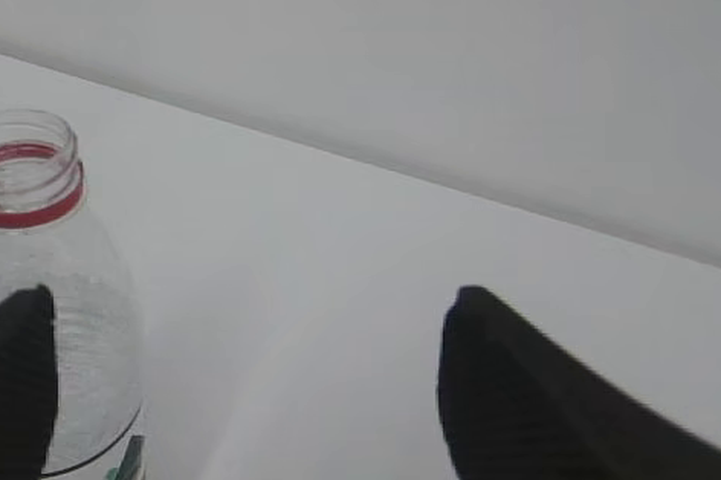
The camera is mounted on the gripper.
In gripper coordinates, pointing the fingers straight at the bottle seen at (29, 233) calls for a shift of 0.053 m to the left and 0.022 m down.
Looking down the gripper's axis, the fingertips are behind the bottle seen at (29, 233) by 0.067 m.
